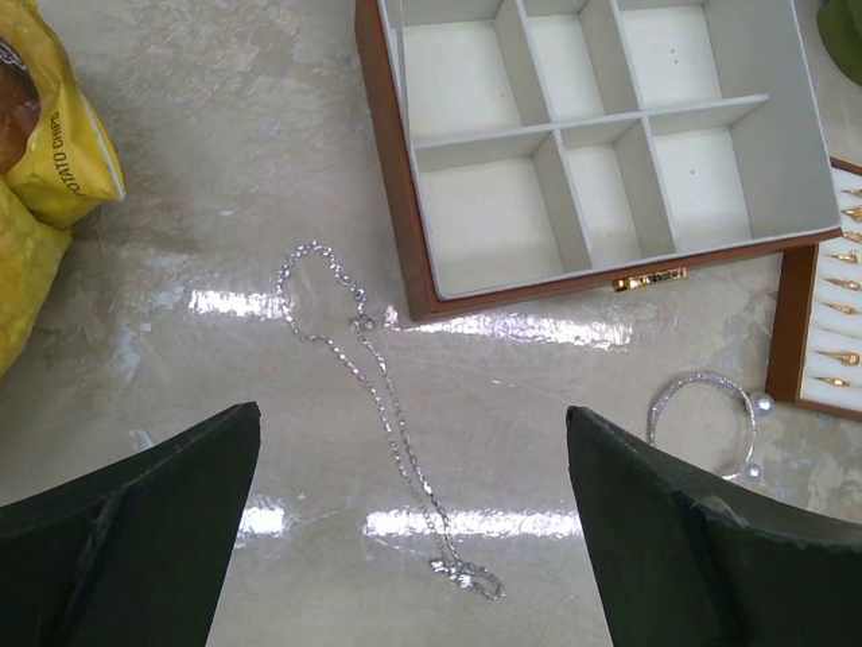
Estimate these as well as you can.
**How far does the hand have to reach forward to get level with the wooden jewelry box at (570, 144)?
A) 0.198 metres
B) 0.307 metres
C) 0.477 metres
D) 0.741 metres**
A) 0.198 metres

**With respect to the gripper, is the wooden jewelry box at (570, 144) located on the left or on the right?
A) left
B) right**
B) right

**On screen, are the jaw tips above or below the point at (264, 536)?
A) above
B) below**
A) above

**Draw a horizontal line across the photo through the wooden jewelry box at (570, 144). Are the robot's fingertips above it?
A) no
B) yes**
A) no

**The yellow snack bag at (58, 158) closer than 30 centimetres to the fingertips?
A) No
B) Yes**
B) Yes

